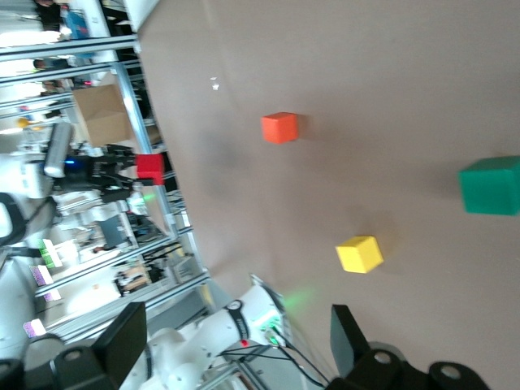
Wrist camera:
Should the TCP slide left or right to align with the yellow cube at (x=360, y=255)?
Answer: right
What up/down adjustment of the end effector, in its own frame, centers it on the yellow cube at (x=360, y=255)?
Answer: down: 83 mm
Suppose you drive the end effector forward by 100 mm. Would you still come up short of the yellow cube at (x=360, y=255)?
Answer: yes
